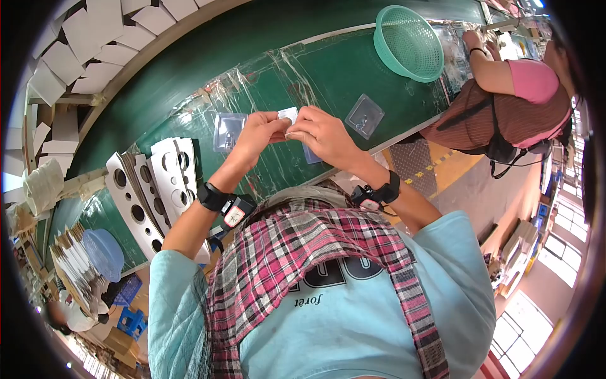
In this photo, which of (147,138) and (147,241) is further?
(147,138)

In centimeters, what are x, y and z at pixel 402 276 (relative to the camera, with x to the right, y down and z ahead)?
(10.4, 9.6, 15.9)

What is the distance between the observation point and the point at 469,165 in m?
1.465

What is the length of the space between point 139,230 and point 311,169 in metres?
0.546

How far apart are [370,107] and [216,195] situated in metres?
0.503

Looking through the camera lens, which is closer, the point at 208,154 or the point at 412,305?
the point at 412,305

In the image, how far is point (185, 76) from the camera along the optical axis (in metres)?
0.446

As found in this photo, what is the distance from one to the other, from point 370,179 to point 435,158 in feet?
5.160

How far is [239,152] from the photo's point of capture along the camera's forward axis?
0.273 meters

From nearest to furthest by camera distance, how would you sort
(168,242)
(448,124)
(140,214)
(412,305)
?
1. (412,305)
2. (168,242)
3. (140,214)
4. (448,124)

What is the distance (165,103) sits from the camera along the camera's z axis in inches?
17.82

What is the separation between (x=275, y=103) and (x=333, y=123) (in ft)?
0.920

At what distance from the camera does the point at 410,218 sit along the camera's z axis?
318mm

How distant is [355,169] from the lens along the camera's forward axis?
30.8 cm

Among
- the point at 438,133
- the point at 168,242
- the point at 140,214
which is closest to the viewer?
the point at 168,242

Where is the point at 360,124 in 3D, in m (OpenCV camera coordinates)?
(0.183, -0.172, 0.551)

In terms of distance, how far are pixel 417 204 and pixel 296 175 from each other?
35.7 centimetres

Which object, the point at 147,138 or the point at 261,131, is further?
the point at 147,138

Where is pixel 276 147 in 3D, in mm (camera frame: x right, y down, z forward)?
(-66, -96, 546)

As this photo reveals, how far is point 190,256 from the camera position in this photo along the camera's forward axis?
0.927 feet

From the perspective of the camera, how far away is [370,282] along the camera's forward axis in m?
0.168

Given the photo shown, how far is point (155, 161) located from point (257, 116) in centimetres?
40.0

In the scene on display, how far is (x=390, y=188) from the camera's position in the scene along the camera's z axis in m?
0.300
